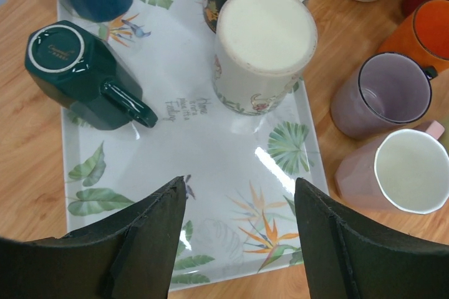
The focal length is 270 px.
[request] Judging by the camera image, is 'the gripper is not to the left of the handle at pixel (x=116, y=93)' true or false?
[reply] true
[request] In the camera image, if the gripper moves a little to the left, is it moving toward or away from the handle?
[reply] toward
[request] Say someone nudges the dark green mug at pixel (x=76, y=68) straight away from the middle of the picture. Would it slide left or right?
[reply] left
